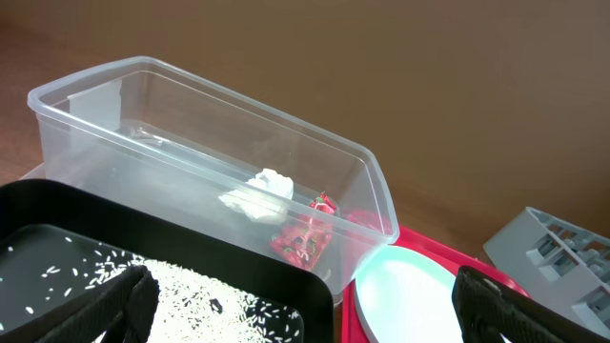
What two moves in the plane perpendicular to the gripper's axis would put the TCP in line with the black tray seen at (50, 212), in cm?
Left by 21 cm, down by 7 cm.
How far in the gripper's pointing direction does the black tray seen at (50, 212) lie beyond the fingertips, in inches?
6 in.
